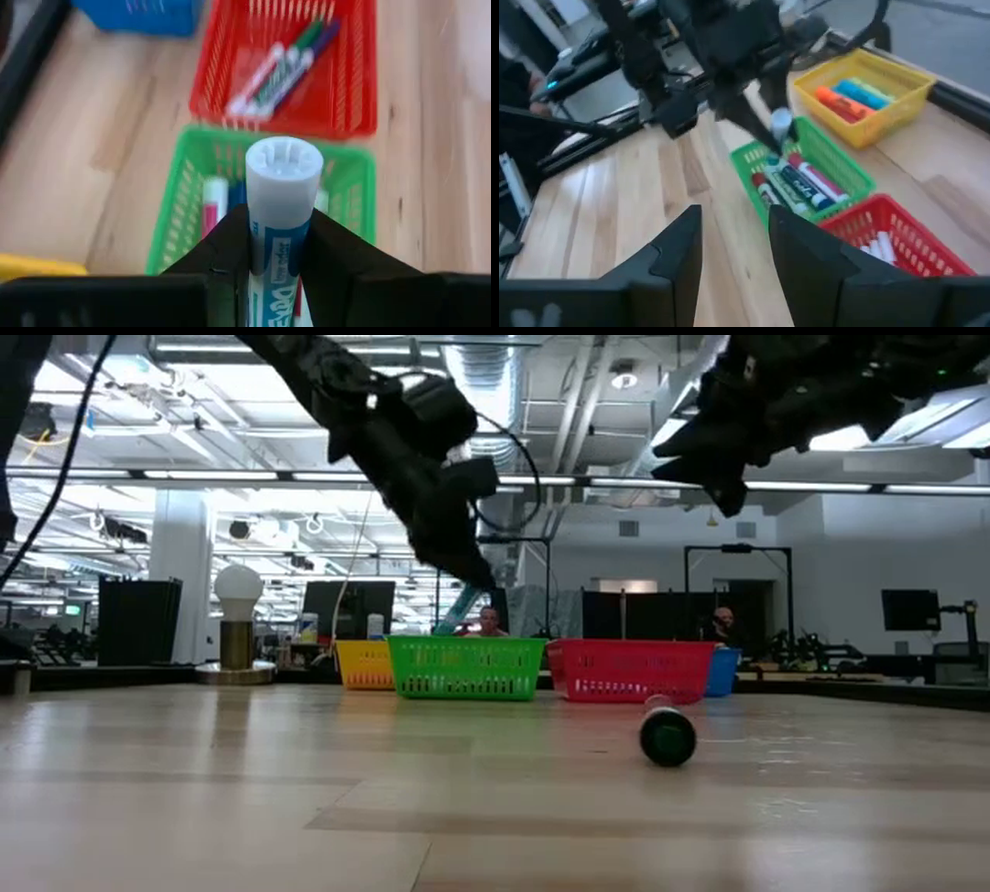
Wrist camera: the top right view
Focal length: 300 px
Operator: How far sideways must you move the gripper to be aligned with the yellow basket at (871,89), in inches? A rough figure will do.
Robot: About 9 in right.
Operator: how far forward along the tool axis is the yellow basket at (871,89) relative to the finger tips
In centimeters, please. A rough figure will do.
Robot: The yellow basket at (871,89) is 34 cm ahead.
